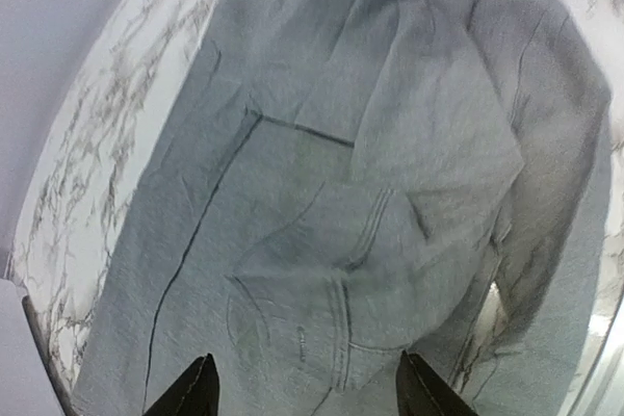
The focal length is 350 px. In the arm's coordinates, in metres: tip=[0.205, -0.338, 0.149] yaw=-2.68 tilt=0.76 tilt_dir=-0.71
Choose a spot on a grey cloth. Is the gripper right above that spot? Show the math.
Grey cloth: pixel (333, 196)
Going straight down, the gripper lands at: (378, 323)
Offset right in the image: about -0.030 m
Offset up in the image: about 0.088 m
Image right, in the arm's axes = (cos(yaw), sin(yaw)) = (cos(-2.68), sin(-2.68)) = (-0.895, -0.445)
Image up, in the arm's axes = (-sin(yaw), cos(yaw)) = (0.445, -0.895)
Move = offset right * image right + offset up * image up = -0.030 * (-0.895, -0.445) + 0.088 * (0.445, -0.895) = (0.066, -0.065) m
New position = tip + move = (0.205, -0.338) + (0.066, -0.065) = (0.271, -0.403) m
Distance to move = sqrt(0.066^2 + (-0.065)^2) = 0.093 m
Lined up (within 0.02 m)? 0.093 >= 0.02, so no
